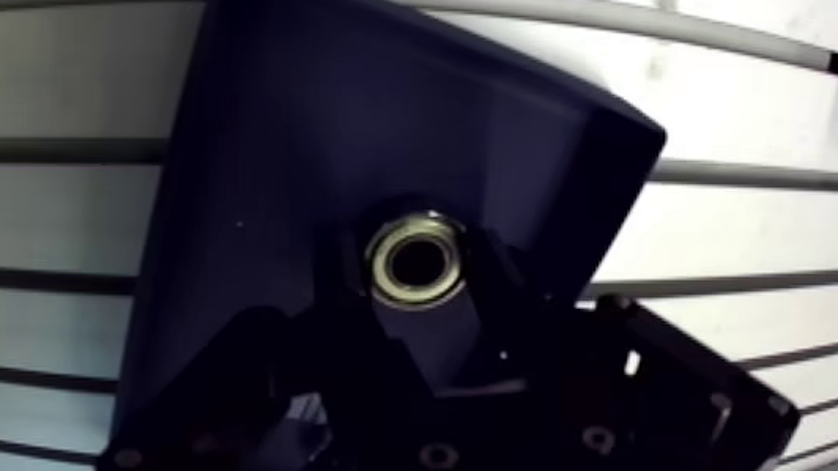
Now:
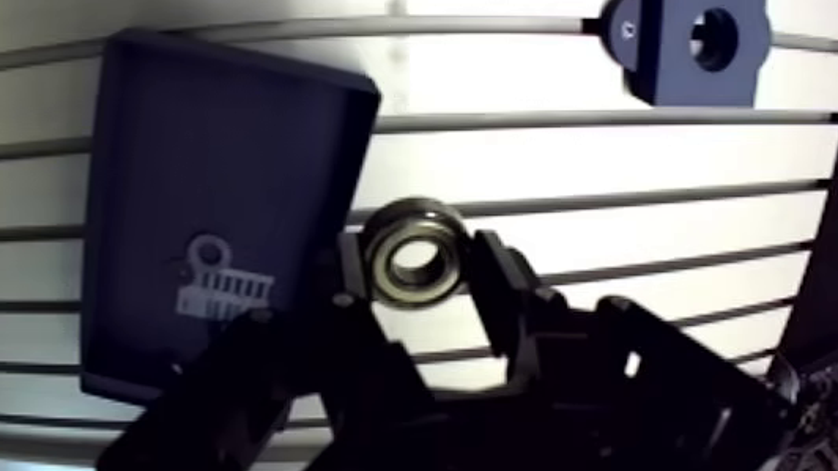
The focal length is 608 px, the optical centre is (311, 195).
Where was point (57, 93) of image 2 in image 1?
[104, 59]
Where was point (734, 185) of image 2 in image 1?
out of view
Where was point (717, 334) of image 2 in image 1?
[837, 414]
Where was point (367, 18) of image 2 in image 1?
[629, 7]
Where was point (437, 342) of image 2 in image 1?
hidden
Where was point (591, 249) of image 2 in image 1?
[772, 330]
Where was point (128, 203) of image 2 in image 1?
[211, 253]
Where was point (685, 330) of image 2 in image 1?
[814, 410]
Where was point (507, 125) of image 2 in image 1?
[739, 178]
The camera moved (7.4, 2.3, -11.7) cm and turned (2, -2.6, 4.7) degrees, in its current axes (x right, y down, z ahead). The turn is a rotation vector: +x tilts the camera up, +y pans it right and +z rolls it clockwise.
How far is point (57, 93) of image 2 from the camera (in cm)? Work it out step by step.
In image 1: (104, 59)
Lens distortion: too large to triangulate
Depth ≈ 28.9 cm
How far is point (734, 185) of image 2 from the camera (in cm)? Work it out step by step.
In image 1: out of view, so can't triangulate
Depth ≈ 32.3 cm
